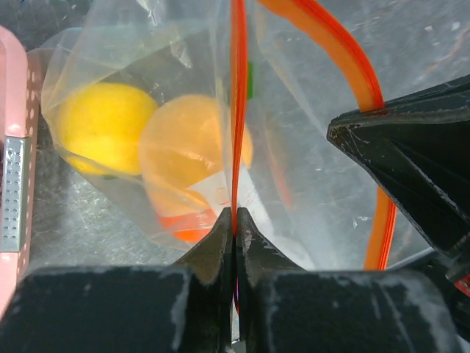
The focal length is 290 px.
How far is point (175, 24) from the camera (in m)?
0.27
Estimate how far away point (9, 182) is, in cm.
18.4
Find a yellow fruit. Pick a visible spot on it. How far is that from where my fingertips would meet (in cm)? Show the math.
Where the fingertips would meet: at (234, 213), depth ~ 14.9 cm
Yellow fruit: at (101, 120), depth ~ 24.0 cm
Forward = object depth - fingertip depth = 24.0 - 14.9 = 9.1 cm
Right of the fingertips ~ -11.4 cm
Down from the fingertips ~ -6.5 cm
Distance = sqrt(forward**2 + right**2 + down**2) = sqrt(9.1**2 + (-11.4)**2 + (-6.5)**2) = 16.0 cm
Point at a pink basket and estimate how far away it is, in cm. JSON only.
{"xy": [20, 80], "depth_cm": 17.4}
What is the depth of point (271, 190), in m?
0.34
